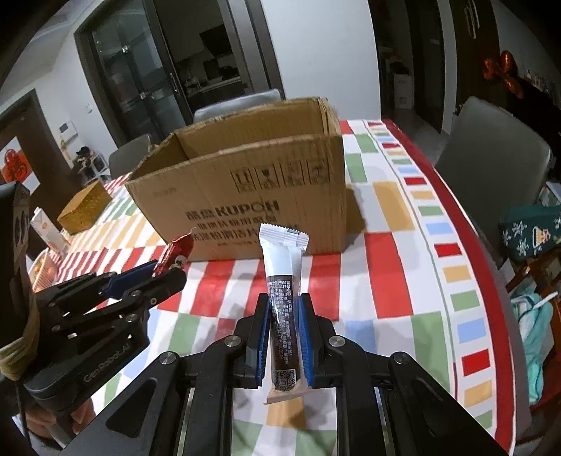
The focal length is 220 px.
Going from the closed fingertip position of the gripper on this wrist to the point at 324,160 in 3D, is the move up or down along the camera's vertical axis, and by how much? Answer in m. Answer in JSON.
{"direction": "up", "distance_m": 0.099}

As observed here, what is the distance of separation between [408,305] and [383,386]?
0.531ft

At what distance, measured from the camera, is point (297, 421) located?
0.470ft

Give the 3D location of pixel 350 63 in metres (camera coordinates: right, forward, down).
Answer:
(0.383, 0.883, -1.021)

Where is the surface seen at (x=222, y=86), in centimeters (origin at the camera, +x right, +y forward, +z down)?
(-92.5, 255.3, -234.1)

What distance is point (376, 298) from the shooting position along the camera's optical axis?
20.7cm

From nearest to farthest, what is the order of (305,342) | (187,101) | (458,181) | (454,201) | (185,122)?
(305,342), (454,201), (458,181), (187,101), (185,122)

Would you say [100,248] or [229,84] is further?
[229,84]

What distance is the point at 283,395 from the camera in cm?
9.4

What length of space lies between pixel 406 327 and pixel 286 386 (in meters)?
0.15

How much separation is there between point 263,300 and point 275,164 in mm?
105

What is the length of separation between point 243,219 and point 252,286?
0.08m

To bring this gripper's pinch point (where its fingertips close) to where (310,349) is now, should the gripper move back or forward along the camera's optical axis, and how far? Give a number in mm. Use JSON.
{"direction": "back", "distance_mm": 56}

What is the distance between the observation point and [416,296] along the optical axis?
0.20 m

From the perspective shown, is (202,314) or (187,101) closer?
(202,314)

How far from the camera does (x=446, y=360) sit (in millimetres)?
141

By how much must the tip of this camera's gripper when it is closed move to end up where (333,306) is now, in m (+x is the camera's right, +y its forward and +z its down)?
(0.051, 0.083, 0.031)

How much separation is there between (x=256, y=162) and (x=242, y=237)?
98mm

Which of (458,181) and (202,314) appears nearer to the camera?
(202,314)

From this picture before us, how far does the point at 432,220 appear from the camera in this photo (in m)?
0.25

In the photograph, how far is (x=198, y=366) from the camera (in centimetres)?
6.7

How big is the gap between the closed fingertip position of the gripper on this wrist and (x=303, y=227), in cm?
10.2

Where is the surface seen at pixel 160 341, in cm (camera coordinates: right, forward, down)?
(-15.6, 21.9, 12.6)

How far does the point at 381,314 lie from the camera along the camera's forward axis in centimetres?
19.4

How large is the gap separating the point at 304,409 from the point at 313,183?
0.654 ft

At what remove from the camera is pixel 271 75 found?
1.01m

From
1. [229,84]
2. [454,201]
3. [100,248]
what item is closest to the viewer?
[454,201]
